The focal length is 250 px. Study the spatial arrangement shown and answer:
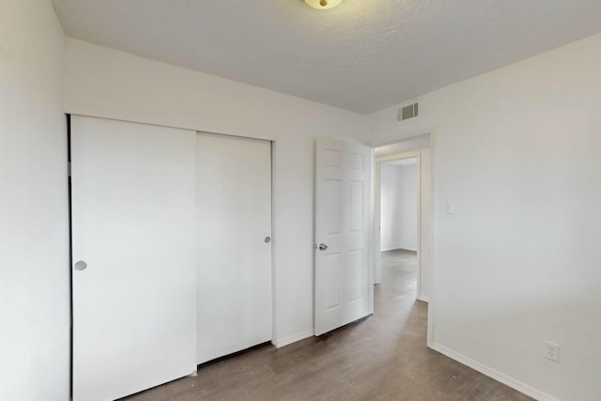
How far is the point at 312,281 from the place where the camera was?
106 inches

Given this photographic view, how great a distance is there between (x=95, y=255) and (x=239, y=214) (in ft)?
3.51

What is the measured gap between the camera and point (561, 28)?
60.4 inches

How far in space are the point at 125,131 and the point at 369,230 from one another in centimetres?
266

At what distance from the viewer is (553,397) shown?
1729 mm

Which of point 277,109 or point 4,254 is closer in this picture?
point 4,254

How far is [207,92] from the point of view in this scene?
2098 mm

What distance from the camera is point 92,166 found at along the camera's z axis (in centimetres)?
169

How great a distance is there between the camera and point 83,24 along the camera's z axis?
1506mm

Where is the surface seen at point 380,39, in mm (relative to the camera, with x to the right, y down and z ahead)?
(532, -1064, 1645)

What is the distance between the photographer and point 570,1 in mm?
1316

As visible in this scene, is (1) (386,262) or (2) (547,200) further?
(1) (386,262)

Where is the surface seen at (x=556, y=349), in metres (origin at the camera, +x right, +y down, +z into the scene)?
(1.78, 1.04, 1.73)

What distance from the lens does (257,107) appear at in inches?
92.1

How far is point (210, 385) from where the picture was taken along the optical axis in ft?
6.29

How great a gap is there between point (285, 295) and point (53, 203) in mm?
1909

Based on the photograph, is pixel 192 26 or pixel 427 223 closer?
pixel 192 26

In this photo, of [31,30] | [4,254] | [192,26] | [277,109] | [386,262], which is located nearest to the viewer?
[4,254]

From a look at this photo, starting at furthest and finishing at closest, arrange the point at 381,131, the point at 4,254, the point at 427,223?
the point at 427,223 > the point at 381,131 > the point at 4,254

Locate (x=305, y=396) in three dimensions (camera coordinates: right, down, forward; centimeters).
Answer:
(4, 142, 180)

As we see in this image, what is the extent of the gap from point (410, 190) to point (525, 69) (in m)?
5.74

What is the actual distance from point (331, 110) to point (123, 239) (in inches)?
92.1

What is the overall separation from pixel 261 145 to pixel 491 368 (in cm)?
276
